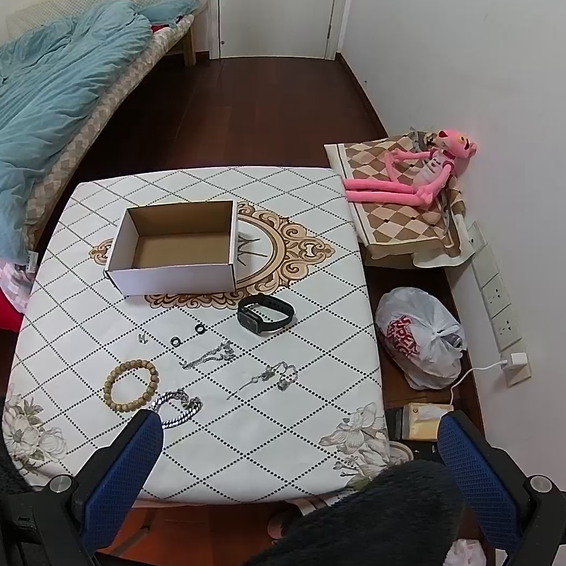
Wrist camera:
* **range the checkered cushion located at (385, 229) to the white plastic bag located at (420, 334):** 0.300 m.
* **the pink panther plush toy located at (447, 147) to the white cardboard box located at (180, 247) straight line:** 0.736 m.
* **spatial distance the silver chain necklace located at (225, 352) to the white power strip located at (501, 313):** 0.659 m.
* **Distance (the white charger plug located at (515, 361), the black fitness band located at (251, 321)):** 0.560 m.
